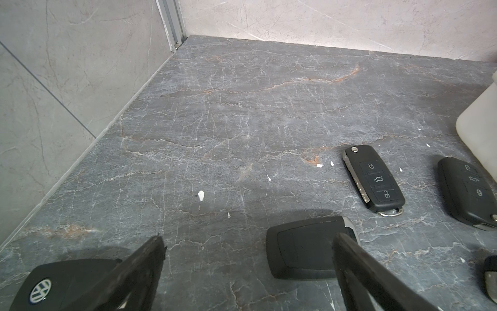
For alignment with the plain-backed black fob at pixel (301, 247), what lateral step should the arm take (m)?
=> right 0.041
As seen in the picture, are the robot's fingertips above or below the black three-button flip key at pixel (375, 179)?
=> below
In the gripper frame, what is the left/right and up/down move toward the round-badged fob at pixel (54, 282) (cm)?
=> left 13.7, down 4.6
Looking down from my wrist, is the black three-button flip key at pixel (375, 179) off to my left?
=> no
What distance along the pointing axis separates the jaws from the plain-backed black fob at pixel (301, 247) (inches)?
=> 1.0
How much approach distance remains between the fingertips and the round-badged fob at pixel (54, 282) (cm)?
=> 0.7
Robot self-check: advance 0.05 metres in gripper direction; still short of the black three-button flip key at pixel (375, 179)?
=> yes
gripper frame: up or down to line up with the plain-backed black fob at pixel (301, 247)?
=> down
